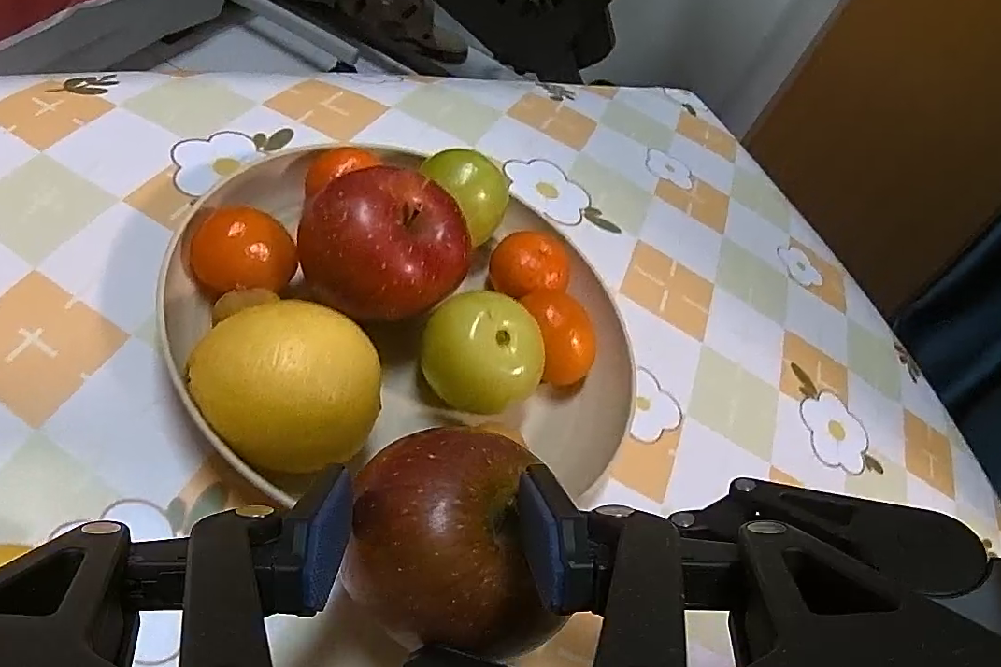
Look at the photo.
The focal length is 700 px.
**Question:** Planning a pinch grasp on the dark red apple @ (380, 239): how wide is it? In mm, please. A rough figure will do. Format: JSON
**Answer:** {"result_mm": 66}

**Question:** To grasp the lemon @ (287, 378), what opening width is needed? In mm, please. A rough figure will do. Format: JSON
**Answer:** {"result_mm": 60}

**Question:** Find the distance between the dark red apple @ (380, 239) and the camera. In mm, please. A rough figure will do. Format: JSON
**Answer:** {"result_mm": 250}

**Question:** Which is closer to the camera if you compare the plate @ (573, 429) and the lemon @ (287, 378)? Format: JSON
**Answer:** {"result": "lemon"}

